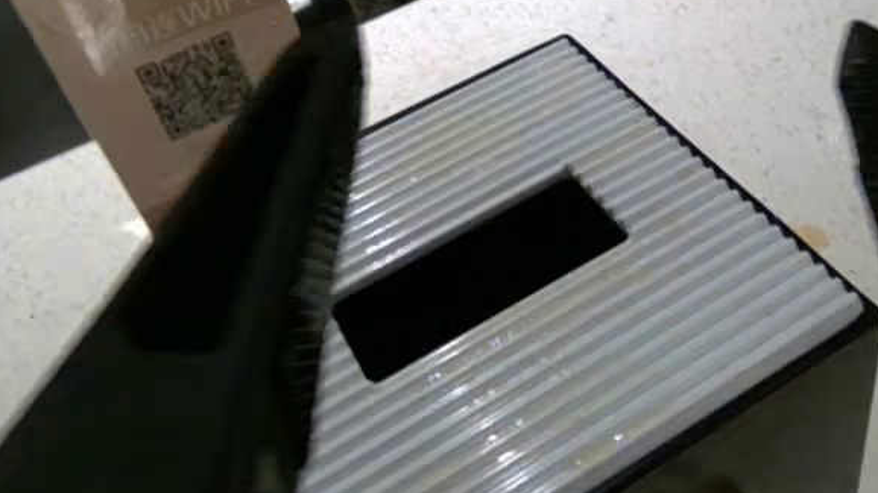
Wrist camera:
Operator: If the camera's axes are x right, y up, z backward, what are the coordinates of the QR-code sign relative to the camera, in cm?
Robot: [-14.8, 0.9, -44.6]
